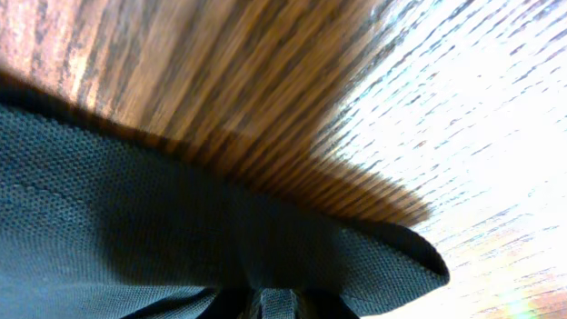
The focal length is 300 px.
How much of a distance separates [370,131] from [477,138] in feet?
0.075

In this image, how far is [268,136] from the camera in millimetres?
65

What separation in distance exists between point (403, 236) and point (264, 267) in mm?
41

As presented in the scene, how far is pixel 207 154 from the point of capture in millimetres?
70

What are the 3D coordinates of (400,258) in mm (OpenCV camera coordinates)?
(32, 28, 83)

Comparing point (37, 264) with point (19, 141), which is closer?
point (19, 141)

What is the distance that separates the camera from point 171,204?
0.244 feet

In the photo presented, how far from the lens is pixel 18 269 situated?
8.7 centimetres

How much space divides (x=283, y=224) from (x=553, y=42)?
6.5 centimetres

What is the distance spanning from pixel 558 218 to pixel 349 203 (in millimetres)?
56

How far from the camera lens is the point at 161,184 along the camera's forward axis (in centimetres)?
7.2

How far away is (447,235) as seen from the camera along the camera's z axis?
3.44 inches

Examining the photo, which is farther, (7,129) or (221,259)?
(221,259)

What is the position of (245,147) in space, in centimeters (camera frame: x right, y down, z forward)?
(-0.9, -0.3, 6.8)

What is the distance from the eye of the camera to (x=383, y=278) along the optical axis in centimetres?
8.5

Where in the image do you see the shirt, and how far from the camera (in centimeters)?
[127, 232], 7.7 centimeters

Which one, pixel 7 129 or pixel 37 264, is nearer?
pixel 7 129

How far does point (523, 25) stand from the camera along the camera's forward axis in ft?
0.155
